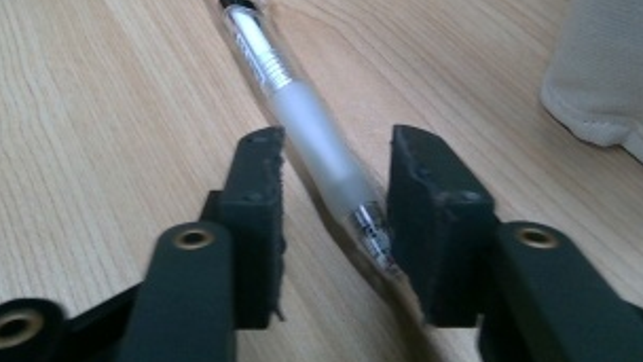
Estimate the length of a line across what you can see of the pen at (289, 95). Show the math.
Physical size ≈ 1.1 cm
Edges: (269, 107), (307, 85)
Size in pixels = √((307 − 269)² + (107 − 85)²) = 44 px
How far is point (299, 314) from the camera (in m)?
0.100
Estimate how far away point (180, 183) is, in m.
0.121
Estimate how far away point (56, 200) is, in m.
0.121
